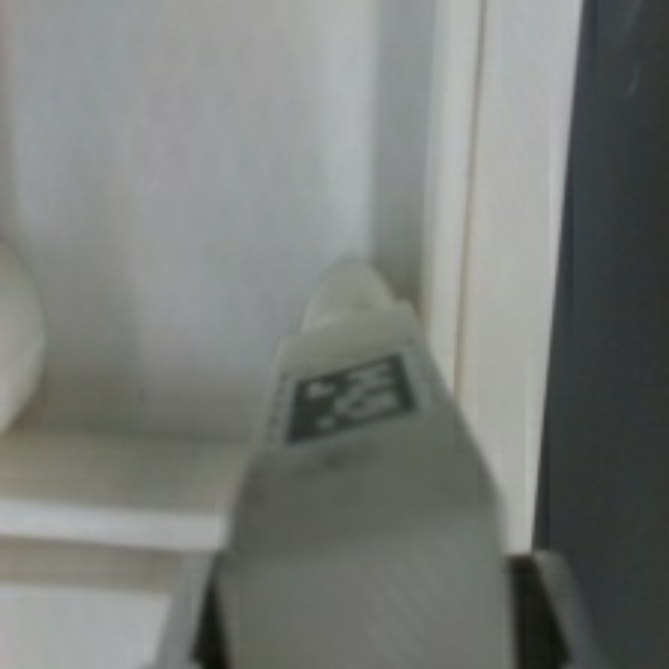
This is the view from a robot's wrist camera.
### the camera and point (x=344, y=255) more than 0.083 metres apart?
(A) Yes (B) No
(A) Yes

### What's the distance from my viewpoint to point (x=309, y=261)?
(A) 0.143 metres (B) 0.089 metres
(A) 0.143 metres

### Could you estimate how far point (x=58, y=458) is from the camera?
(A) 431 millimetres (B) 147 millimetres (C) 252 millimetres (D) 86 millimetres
(B) 147 millimetres

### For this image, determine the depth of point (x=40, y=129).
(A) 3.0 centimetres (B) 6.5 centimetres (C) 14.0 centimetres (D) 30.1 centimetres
(C) 14.0 centimetres

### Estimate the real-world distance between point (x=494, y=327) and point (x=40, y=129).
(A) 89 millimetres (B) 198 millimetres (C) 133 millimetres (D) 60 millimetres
(C) 133 millimetres

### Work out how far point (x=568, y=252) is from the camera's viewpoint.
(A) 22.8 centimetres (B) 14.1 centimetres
(B) 14.1 centimetres

